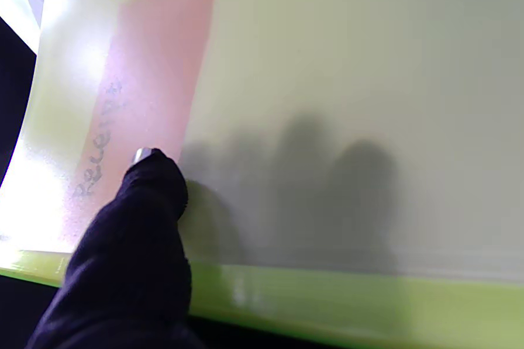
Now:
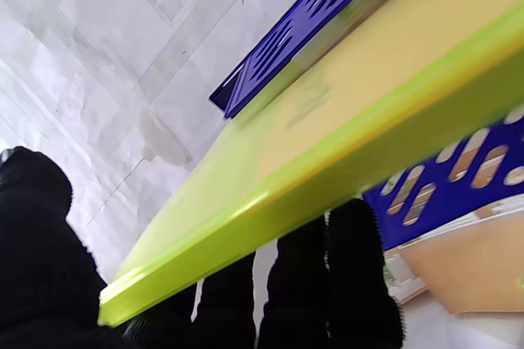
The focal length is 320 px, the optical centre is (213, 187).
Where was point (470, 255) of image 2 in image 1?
out of view
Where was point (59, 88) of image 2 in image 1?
out of view
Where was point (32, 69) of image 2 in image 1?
out of view
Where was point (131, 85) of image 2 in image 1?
out of view
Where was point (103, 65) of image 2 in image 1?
out of view
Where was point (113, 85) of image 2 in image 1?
out of view
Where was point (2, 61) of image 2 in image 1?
out of view
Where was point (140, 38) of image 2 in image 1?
out of view
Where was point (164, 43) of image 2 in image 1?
out of view
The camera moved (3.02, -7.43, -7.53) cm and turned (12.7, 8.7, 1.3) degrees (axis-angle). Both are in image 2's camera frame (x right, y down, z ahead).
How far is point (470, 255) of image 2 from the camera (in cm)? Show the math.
In image 1: out of view, so can't triangulate
Estimated depth ≈ 52.4 cm
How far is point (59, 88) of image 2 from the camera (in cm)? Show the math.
In image 1: out of view, so can't triangulate
Estimated depth ≈ 70.2 cm
